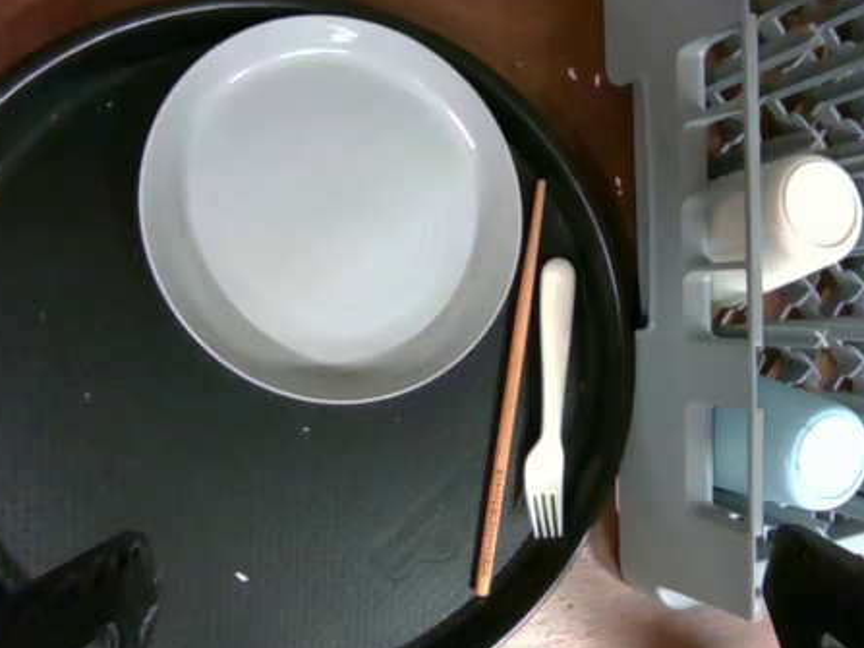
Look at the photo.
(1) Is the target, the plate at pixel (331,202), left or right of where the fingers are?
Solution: That's left.
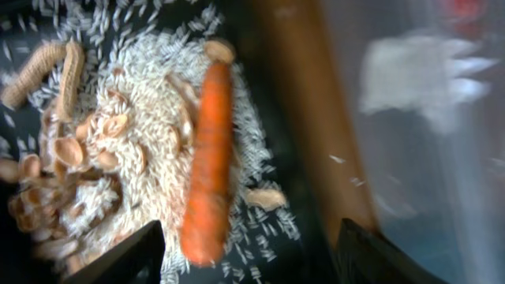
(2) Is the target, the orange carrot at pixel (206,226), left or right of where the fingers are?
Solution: That's left.
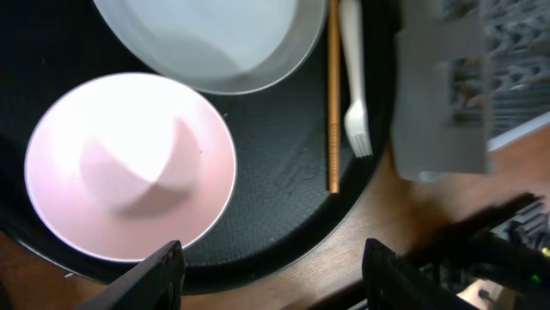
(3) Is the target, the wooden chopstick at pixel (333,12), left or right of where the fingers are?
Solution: That's right.
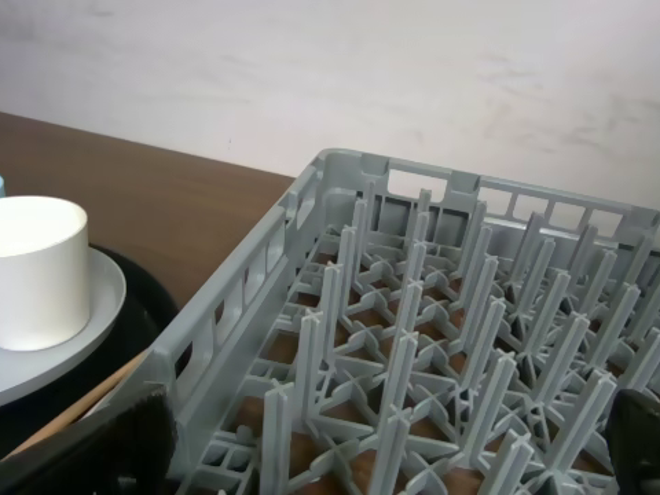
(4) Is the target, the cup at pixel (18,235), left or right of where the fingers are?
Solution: That's left.
